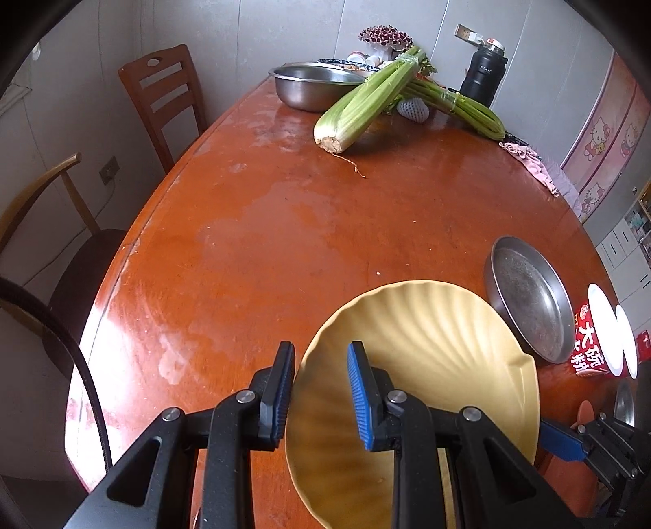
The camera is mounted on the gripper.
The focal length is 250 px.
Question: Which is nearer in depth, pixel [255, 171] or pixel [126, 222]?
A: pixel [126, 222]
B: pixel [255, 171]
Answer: B

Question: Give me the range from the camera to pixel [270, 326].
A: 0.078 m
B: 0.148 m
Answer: B

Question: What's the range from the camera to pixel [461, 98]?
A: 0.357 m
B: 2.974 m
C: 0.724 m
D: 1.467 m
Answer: A

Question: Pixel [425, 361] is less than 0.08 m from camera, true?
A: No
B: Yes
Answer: A

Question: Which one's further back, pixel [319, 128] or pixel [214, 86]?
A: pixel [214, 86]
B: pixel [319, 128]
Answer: A

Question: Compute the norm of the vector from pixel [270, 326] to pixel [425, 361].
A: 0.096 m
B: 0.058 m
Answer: A

